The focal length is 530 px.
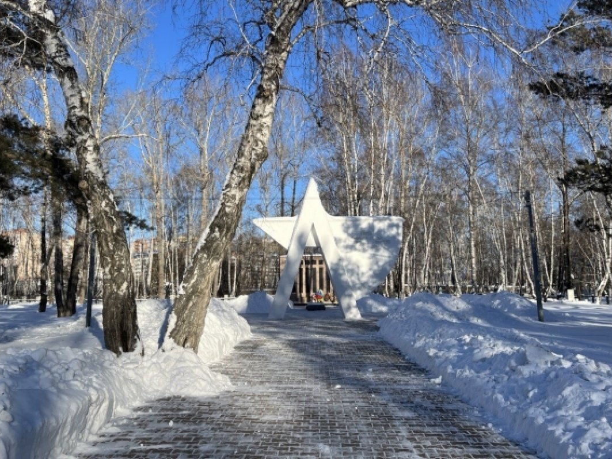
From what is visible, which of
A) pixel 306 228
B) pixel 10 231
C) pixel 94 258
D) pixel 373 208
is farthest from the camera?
pixel 10 231

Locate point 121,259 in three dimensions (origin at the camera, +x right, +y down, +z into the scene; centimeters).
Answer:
(-260, 42, 741)

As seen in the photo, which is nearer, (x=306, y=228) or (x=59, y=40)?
(x=59, y=40)

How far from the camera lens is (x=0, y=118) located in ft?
31.5

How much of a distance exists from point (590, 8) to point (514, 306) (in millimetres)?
11784

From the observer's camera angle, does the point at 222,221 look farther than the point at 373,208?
No

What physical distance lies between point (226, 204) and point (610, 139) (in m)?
22.9

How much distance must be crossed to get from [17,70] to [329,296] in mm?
30702

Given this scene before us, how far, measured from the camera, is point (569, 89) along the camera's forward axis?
8.60m

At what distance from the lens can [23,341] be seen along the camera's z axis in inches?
458

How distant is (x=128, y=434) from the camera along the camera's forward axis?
16.1 feet

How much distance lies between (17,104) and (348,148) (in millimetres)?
19756

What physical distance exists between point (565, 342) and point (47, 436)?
10.2m

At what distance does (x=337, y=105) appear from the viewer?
838 cm

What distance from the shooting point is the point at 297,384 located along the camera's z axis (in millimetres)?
7367

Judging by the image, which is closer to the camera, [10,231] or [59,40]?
[59,40]

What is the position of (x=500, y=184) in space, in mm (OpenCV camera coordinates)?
(12203, -2825, 33141)

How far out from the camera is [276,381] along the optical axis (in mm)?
7620

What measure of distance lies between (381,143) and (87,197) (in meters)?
21.4

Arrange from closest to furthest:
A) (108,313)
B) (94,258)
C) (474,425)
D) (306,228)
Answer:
(474,425) < (108,313) < (94,258) < (306,228)

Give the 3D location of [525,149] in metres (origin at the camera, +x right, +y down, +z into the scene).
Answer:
(12.18, -4.44, 29.27)

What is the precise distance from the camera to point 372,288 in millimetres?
22449

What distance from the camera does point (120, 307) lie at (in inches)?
290
